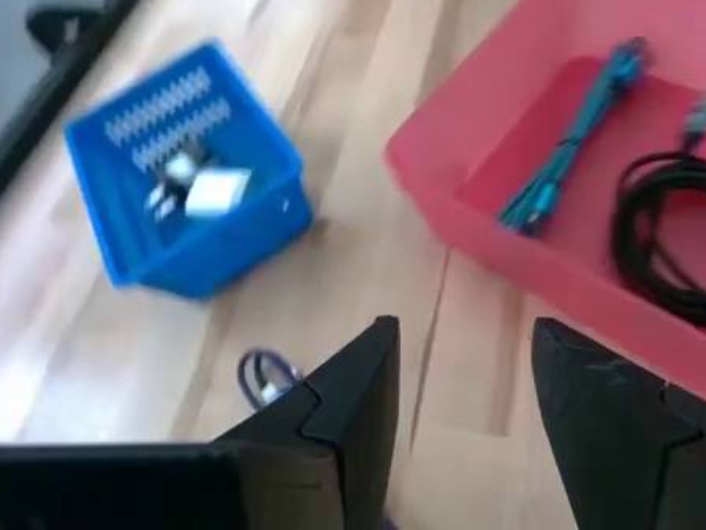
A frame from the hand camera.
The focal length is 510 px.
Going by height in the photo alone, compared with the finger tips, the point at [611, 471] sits lower.
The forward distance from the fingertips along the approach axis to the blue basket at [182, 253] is 15 centimetres.
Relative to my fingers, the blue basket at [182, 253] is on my left.
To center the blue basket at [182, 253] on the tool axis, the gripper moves 13 centimetres left and 4 centimetres down.
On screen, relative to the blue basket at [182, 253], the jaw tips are lower.
